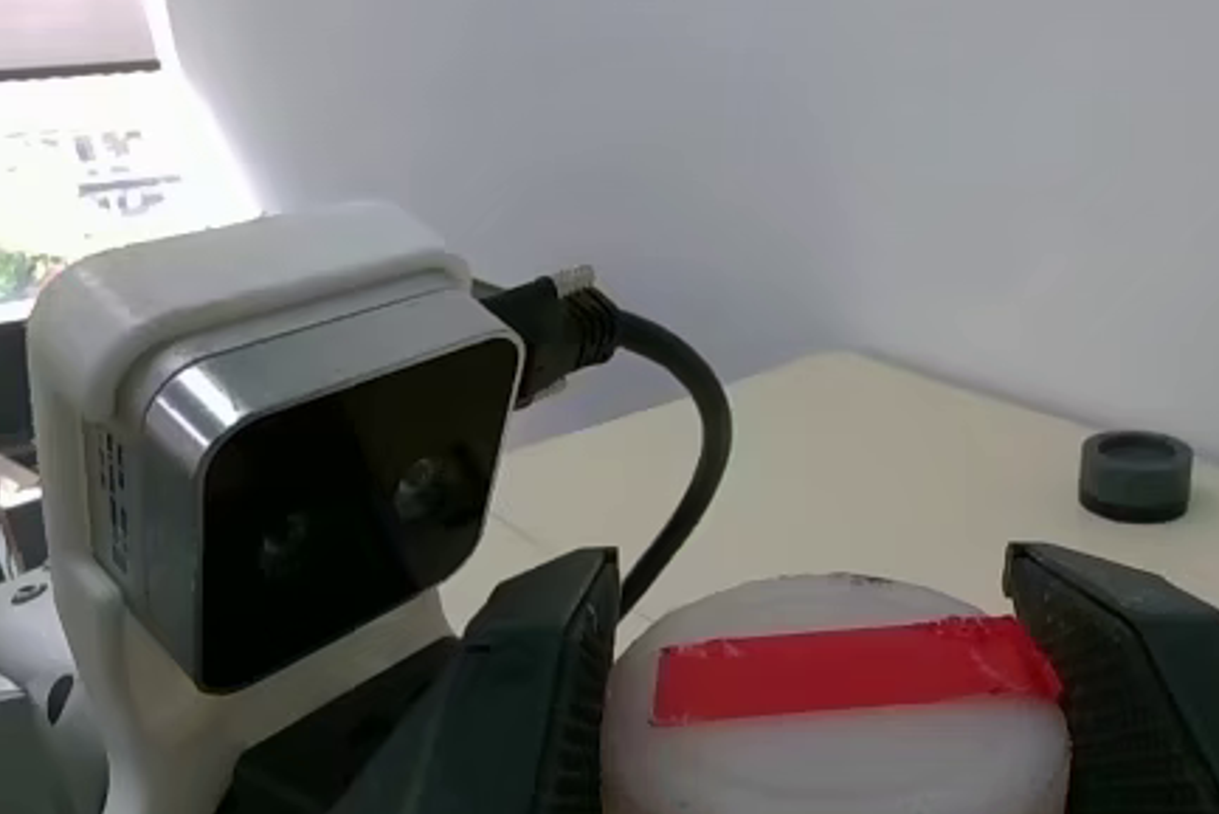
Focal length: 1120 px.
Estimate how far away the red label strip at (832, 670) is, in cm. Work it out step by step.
Real size ~ 3.0 cm
Edge pixels: (660, 682), (1042, 656)
Size in the image = sqrt((1042 - 660)**2 + (682 - 656)**2) = 383 px
Distance from the camera = focal length * real size / size in the image = 1120 * 3.0 / 383 = 8.8 cm
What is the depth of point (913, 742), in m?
0.082
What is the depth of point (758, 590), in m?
0.105
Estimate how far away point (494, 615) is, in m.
0.083
